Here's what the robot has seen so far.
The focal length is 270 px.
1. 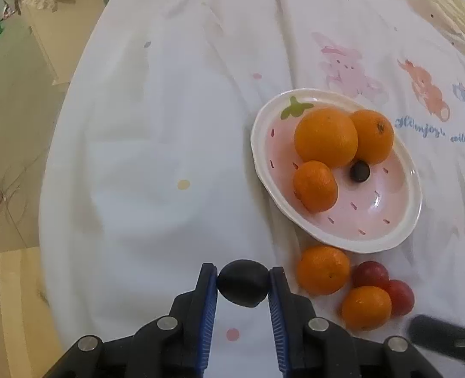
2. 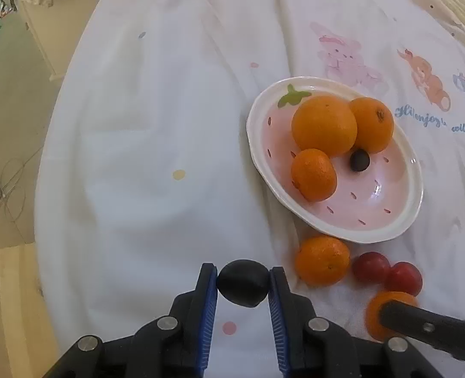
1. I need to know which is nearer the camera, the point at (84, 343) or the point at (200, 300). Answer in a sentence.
The point at (84, 343) sits closer.
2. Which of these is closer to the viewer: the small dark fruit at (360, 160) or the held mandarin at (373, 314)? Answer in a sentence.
Pretty sure it's the held mandarin.
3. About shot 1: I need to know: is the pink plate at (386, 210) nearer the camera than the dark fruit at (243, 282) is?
no
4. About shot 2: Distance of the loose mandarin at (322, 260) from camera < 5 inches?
no
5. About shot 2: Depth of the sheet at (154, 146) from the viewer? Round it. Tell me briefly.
Close to 8 inches.
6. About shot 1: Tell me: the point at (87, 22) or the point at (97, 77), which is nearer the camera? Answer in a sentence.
That's the point at (97, 77).
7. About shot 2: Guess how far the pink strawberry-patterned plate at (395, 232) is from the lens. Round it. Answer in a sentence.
I'd estimate 8 inches.
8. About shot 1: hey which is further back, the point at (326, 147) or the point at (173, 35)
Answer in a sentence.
The point at (173, 35), it's more distant.
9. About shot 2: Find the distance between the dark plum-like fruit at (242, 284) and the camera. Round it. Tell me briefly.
4 inches.
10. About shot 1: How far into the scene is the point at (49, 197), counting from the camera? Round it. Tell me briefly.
About 9 inches.
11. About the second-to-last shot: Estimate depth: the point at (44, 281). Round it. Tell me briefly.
About 7 inches.
